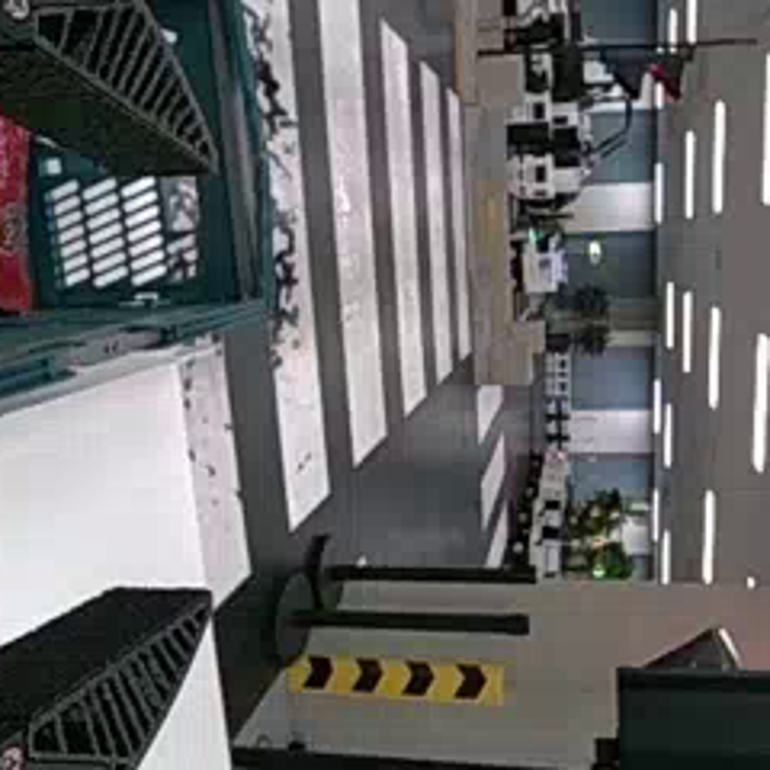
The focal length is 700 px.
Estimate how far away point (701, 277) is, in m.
9.120
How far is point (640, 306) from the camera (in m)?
12.504
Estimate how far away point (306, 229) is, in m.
2.725
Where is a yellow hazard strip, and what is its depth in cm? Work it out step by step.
Position in the image: (348, 678)
Edges: (290, 673), (501, 686)
Size in pixels = √((501 - 290)² + (686 - 673)²) = 211 px
Real size ≈ 76.4 cm
Depth = focal length · real size / size in pixels = 700 · 76.4 / 211 = 253.5 cm
